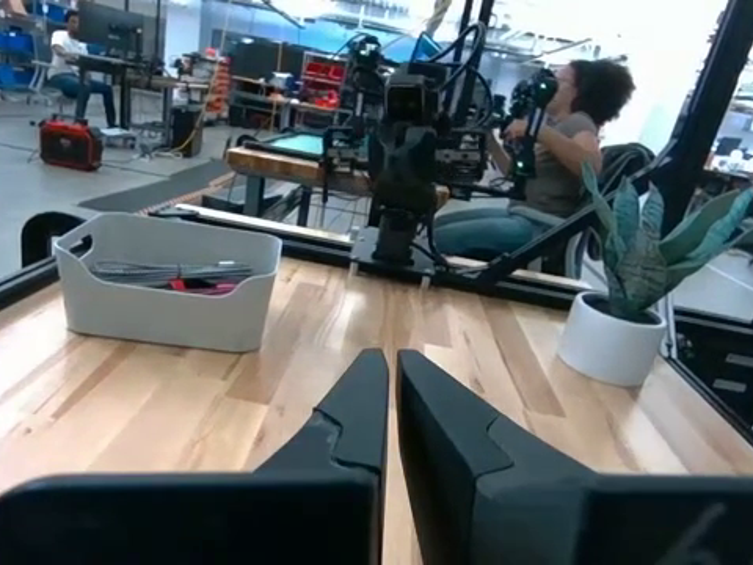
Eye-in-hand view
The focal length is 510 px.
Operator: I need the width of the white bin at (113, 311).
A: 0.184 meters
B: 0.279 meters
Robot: A
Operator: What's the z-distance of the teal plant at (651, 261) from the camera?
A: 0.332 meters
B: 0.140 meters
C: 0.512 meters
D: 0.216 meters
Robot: C
